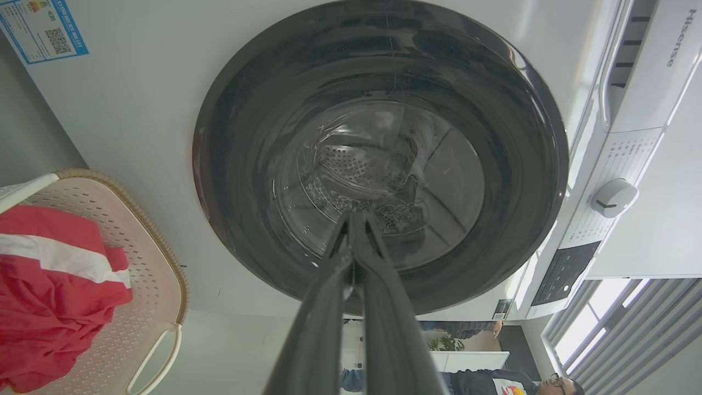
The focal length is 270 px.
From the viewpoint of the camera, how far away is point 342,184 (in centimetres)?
41.9

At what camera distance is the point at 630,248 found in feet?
1.457

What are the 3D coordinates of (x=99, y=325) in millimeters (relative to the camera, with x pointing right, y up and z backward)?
(-360, -167, -357)

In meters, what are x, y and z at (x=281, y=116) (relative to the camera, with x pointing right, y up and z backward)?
(-0.086, 0.111, -0.319)

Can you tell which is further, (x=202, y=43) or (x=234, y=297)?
(x=234, y=297)

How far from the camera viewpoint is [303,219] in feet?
1.458

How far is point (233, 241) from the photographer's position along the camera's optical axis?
16.74 inches

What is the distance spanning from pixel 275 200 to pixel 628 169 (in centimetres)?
49.4

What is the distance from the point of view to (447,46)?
0.250 metres

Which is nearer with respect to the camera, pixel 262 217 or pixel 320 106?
pixel 320 106

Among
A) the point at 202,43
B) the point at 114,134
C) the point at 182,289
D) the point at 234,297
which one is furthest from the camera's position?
the point at 234,297

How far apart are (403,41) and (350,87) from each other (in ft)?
0.236

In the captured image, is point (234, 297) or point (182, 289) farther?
point (234, 297)

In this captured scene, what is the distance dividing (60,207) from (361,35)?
1.423 feet

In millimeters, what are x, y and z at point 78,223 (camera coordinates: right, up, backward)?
(-369, -21, -339)

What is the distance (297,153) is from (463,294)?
13.87 inches

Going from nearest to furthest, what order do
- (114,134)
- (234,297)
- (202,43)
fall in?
(202,43) → (114,134) → (234,297)

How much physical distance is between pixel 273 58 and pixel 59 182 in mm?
294

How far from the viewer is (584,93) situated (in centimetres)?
27.8

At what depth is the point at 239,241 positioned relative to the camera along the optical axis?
16.75 inches

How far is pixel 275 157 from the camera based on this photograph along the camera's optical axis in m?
0.358

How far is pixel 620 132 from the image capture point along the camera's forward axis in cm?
31.1

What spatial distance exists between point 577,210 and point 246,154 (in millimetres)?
475
